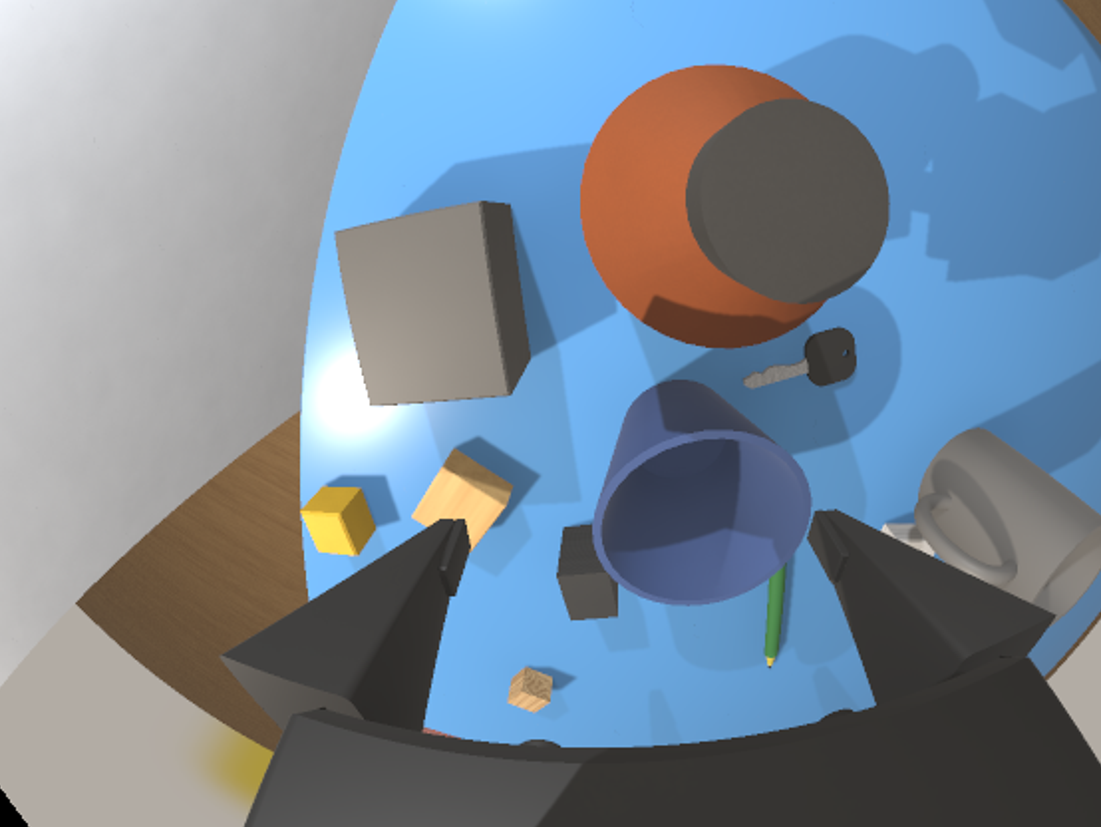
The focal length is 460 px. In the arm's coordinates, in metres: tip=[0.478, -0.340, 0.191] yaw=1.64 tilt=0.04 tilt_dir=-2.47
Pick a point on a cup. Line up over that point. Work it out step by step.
Cup: at (696, 499)
Spot straight below the gripper: (628, 373)
Error right in the image: about 0.033 m
Error up in the image: about -0.055 m
Image right, in the arm's axes = (cos(yaw), sin(yaw)) = (cos(1.64), sin(1.64)) = (-0.069, 0.998)
Image up, in the arm's axes = (-sin(yaw), cos(yaw)) = (-0.998, -0.069)
Move = error right * image right + error up * image up = 0.033 * (-0.069, 0.998) + (-0.055) * (-0.998, -0.069) = (0.053, 0.037) m
New position = tip + move = (0.478, -0.340) + (0.053, 0.037) = (0.531, -0.303) m
Length of the move = sqrt(0.053^2 + 0.037^2) = 0.065 m
Lined up to begin with (within 0.02 m)? 0.065 >= 0.02, so no
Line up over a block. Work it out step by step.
Block: at (436, 305)
Spot straight below the gripper: (628, 373)
Error right in the image: about -0.070 m
Error up in the image: about 0.042 m
Image right, in the arm's axes = (cos(yaw), sin(yaw)) = (cos(1.64), sin(1.64)) = (-0.069, 0.998)
Image up, in the arm's axes = (-sin(yaw), cos(yaw)) = (-0.998, -0.069)
Move = error right * image right + error up * image up = -0.070 * (-0.069, 0.998) + 0.042 * (-0.998, -0.069) = (-0.037, -0.073) m
New position = tip + move = (0.478, -0.340) + (-0.037, -0.073) = (0.441, -0.413) m
Length of the move = sqrt((-0.037)^2 + (-0.073)^2) = 0.082 m
Lined up to begin with (within 0.02 m)? 0.082 >= 0.02, so no
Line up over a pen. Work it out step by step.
Pen: at (774, 615)
Spot straight below the gripper: (628, 373)
Error right in the image: about 0.097 m
Error up in the image: about -0.160 m
Image right, in the arm's axes = (cos(yaw), sin(yaw)) = (cos(1.64), sin(1.64)) = (-0.069, 0.998)
Image up, in the arm's axes = (-sin(yaw), cos(yaw)) = (-0.998, -0.069)
Move = error right * image right + error up * image up = 0.097 * (-0.069, 0.998) + (-0.160) * (-0.998, -0.069) = (0.153, 0.108) m
New position = tip + move = (0.478, -0.340) + (0.153, 0.108) = (0.631, -0.232) m
Length of the move = sqrt(0.153^2 + 0.108^2) = 0.187 m
Lined up to begin with (within 0.02 m)? 0.187 >= 0.02, so no
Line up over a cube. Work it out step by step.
Cube: at (338, 519)
Spot straight below the gripper: (628, 373)
Error right in the image: about -0.152 m
Error up in the image: about -0.074 m
Image right, in the arm's axes = (cos(yaw), sin(yaw)) = (cos(1.64), sin(1.64)) = (-0.069, 0.998)
Image up, in the arm's axes = (-sin(yaw), cos(yaw)) = (-0.998, -0.069)
Move = error right * image right + error up * image up = -0.152 * (-0.069, 0.998) + (-0.074) * (-0.998, -0.069) = (0.084, -0.147) m
New position = tip + move = (0.478, -0.340) + (0.084, -0.147) = (0.562, -0.487) m
Length of the move = sqrt(0.084^2 + (-0.147)^2) = 0.169 m
Lined up to begin with (within 0.02 m)? 0.169 >= 0.02, so no
